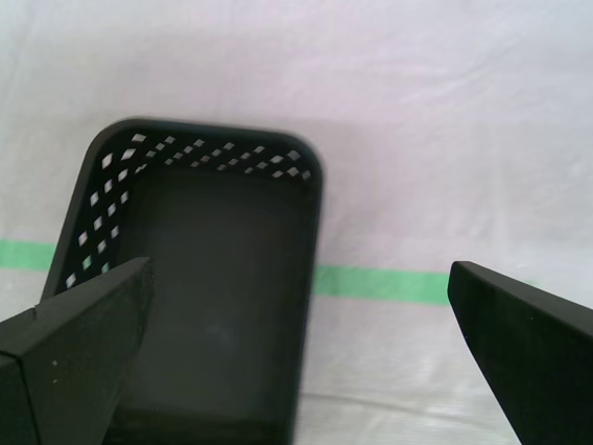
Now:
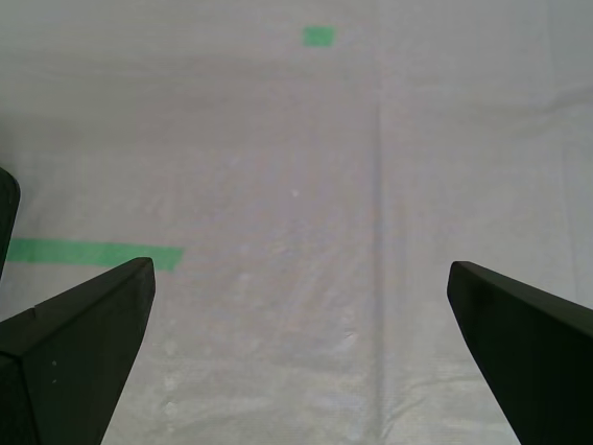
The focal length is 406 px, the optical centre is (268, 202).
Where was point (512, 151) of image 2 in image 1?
out of view
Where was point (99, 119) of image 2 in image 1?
[394, 122]
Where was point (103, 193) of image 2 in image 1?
[414, 210]
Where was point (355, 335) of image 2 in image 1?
out of view
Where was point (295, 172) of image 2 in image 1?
out of view
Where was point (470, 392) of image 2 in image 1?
out of view
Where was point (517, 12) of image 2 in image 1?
out of view
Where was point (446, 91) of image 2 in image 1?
out of view
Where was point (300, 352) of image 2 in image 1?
out of view
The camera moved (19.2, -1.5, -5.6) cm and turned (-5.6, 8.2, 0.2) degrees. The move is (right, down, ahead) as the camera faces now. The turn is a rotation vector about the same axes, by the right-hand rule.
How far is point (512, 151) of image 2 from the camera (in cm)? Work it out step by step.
In image 1: out of view, so can't triangulate
Estimated depth ~ 35.6 cm
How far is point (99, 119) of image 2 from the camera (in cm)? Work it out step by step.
In image 1: (394, 122)
Lens distortion: small
Corrected for the turn = (394, 122) rotated by (5.6, -8.2, -0.2) degrees = (334, 83)
Parallax in x = 334 - 99 = 235 px
Pixels from centre = 334 - 268 = 66 px
Depth = (focal length * move right - pixels from centre * move ahead) / parallax = (406 * 19.2 - 66 * (-5.6)) / 235 = (7795.2 - (-369.6)) / 235 = 8164.8 / 235 = 34.7 cm
